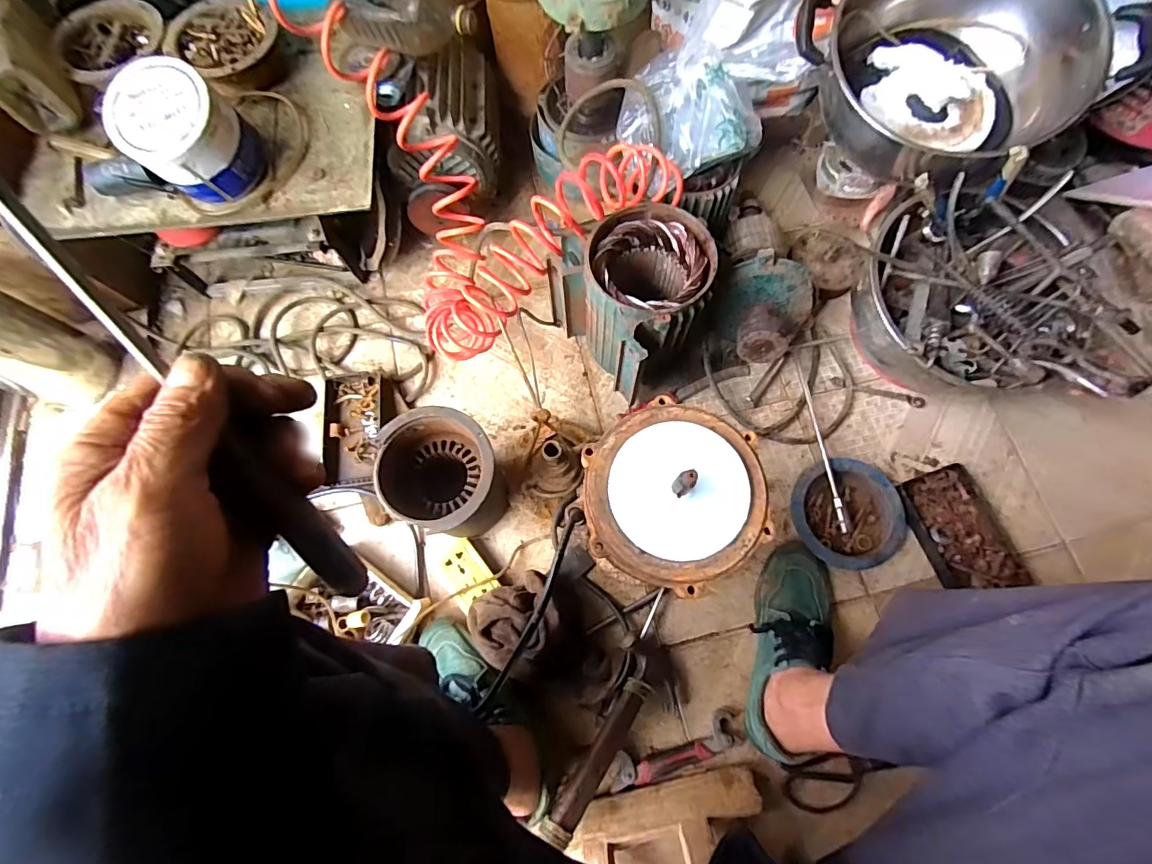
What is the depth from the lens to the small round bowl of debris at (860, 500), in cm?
69.8
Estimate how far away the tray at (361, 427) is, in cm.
75.8
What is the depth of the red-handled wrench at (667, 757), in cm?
62.4
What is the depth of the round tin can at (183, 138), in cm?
59.8
